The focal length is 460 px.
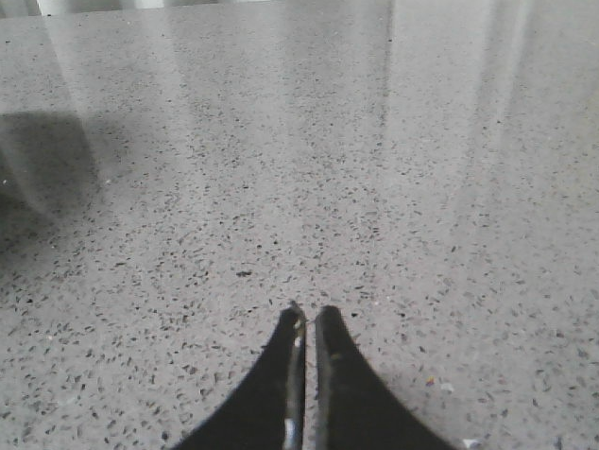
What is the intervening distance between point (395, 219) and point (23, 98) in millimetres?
311

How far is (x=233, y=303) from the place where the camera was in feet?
0.595

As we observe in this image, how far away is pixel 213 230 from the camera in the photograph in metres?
0.219

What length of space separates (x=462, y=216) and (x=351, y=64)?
0.218 metres

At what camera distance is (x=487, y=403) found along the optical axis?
0.473 ft

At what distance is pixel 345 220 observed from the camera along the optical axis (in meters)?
0.219

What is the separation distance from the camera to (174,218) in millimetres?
227

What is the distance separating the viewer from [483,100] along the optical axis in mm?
316

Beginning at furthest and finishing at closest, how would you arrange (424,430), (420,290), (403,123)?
(403,123)
(420,290)
(424,430)

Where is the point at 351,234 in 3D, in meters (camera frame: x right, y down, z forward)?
(0.024, 0.005, 0.211)

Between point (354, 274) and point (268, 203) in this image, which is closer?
point (354, 274)

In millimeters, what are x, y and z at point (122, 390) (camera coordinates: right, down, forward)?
(-58, 54, 154)

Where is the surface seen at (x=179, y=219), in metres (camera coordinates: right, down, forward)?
(-0.059, -0.003, 0.226)

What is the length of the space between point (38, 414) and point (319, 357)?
11.0 centimetres

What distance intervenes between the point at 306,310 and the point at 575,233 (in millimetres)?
125

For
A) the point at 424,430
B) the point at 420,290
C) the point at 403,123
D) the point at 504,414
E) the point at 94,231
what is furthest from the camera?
the point at 403,123

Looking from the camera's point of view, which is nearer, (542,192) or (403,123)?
(542,192)

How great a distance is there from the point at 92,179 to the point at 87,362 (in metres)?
0.128

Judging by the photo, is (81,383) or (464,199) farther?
(464,199)

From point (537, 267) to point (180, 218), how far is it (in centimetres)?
16.0

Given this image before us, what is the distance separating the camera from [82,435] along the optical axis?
14.3 cm

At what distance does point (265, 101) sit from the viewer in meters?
0.335

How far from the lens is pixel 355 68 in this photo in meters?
0.379
